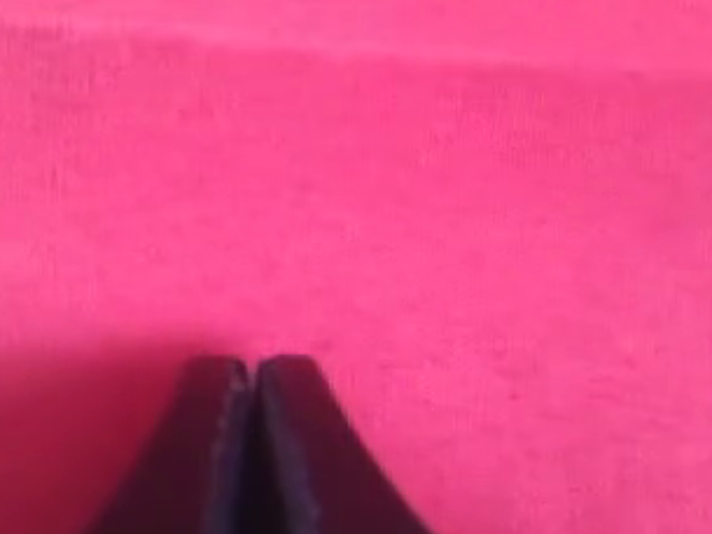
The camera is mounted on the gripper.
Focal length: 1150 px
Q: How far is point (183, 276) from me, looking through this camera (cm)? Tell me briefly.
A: 12.2 centimetres from the camera.
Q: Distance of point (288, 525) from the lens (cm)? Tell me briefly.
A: Around 8.8 centimetres.
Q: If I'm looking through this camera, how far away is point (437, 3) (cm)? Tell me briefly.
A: About 12.8 centimetres from the camera.
